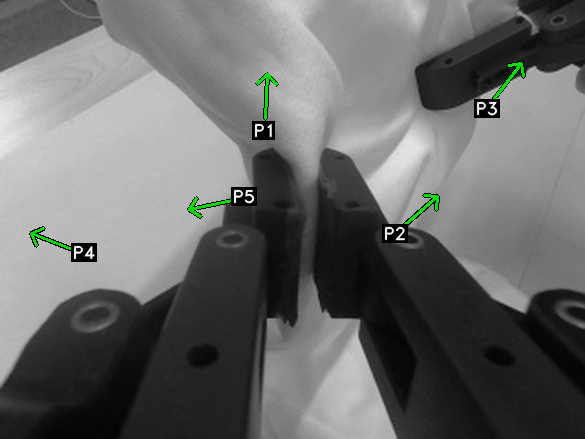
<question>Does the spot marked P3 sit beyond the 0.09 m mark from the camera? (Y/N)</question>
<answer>Y</answer>
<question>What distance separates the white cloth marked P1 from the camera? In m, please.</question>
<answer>0.097</answer>
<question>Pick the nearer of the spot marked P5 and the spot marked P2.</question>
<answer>spot marked P5</answer>
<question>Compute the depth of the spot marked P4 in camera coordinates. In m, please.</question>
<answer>0.213</answer>
